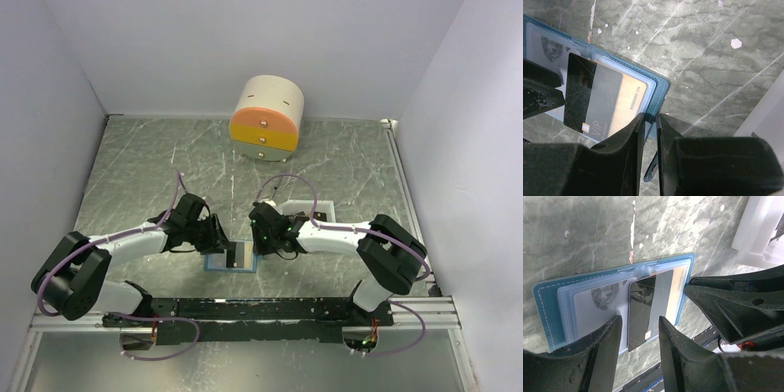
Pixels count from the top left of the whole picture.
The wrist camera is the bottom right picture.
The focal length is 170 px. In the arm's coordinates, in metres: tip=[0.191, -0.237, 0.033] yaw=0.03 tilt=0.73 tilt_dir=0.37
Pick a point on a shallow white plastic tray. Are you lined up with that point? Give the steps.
Shallow white plastic tray: pixel (765, 228)
Spot straight below the gripper: (635, 309)
Offset right in the picture ~ 0.158 m
Offset up in the picture ~ 0.052 m
Picture right, in the arm's axes = (cos(yaw), sin(yaw)) = (cos(0.03), sin(0.03)) = (1.000, 0.030)
Picture up, in the arm's axes = (-sin(yaw), cos(yaw)) = (-0.030, 1.000)
Move = offset right * picture right + offset up * picture up = 0.158 * (1.000, 0.030) + 0.052 * (-0.030, 1.000) = (0.156, 0.057) m
New position = tip + move = (0.191, -0.237) + (0.156, 0.057) = (0.347, -0.180) m
Length of the move = sqrt(0.156**2 + 0.057**2) = 0.166 m
Lined up (within 0.02 m)? 0.166 >= 0.02, so no
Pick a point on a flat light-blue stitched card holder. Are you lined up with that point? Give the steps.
Flat light-blue stitched card holder: pixel (549, 306)
Spot straight below the gripper: (635, 309)
Offset right in the picture ~ -0.064 m
Offset up in the picture ~ 0.032 m
Picture right, in the arm's axes = (cos(yaw), sin(yaw)) = (cos(0.03), sin(0.03)) = (1.000, 0.030)
Picture up, in the arm's axes = (-sin(yaw), cos(yaw)) = (-0.030, 1.000)
Move = offset right * picture right + offset up * picture up = -0.064 * (1.000, 0.030) + 0.032 * (-0.030, 1.000) = (-0.065, 0.030) m
New position = tip + move = (0.191, -0.237) + (-0.065, 0.030) = (0.126, -0.207) m
Length of the move = sqrt((-0.065)**2 + 0.030**2) = 0.072 m
Lined up (within 0.02 m)? 0.072 >= 0.02, so no
